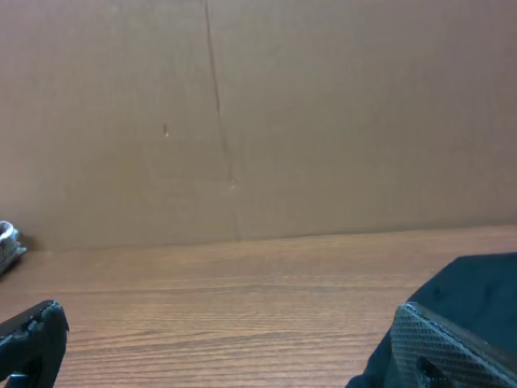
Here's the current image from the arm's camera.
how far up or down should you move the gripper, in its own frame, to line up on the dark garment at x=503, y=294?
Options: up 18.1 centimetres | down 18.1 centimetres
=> down 18.1 centimetres
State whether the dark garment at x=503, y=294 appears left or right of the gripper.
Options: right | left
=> right
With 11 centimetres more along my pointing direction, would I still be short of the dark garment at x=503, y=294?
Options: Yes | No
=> Yes
